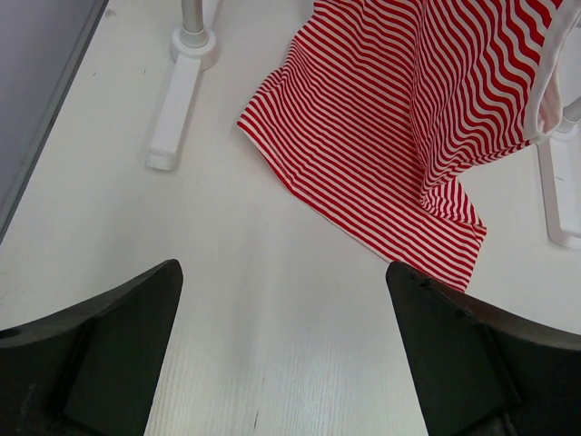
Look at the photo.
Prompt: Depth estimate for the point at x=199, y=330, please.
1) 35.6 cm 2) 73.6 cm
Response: 1

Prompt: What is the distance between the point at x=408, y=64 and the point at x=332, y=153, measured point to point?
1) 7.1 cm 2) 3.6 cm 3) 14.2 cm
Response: 3

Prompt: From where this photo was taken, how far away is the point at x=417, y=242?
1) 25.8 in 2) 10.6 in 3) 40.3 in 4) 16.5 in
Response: 4

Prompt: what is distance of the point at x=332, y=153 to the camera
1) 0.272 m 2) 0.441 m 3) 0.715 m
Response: 2

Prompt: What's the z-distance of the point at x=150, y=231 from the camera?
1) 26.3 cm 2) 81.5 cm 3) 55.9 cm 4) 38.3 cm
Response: 4

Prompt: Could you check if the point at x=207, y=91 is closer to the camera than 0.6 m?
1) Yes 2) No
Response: 1

